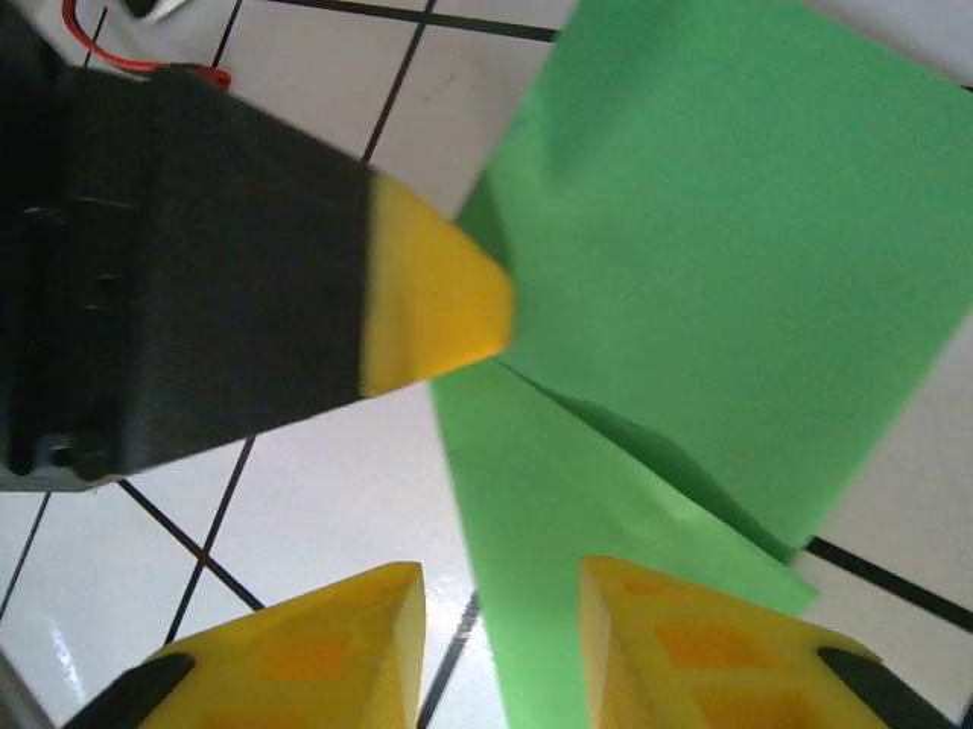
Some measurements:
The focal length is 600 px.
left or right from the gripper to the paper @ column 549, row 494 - Right.
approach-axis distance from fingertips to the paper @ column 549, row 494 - 6 centimetres.
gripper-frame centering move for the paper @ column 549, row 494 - 1 centimetre to the right and 3 centimetres down.
